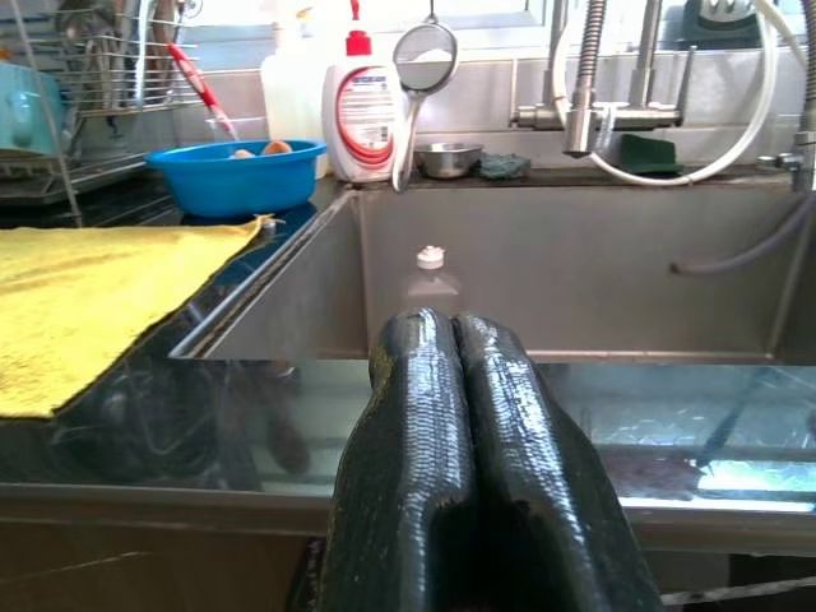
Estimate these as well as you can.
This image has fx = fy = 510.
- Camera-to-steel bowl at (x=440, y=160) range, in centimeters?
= 59.3
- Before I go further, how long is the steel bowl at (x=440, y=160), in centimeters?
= 7.5
